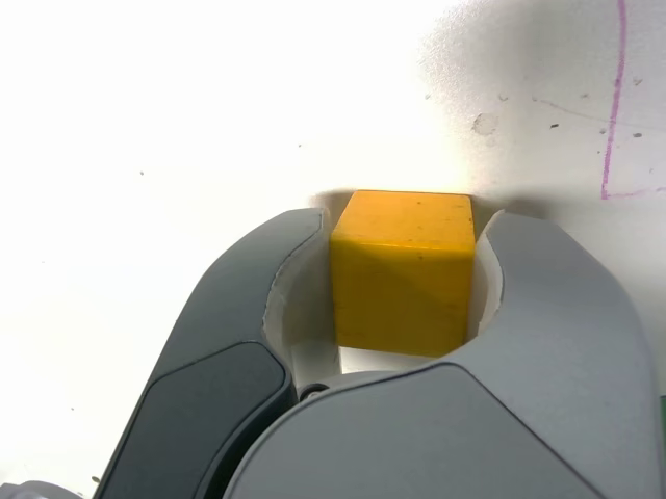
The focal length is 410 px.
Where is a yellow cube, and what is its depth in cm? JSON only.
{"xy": [401, 244], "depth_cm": 10.7}
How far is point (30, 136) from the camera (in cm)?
17.8
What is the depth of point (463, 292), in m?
0.108
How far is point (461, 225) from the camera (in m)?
0.116
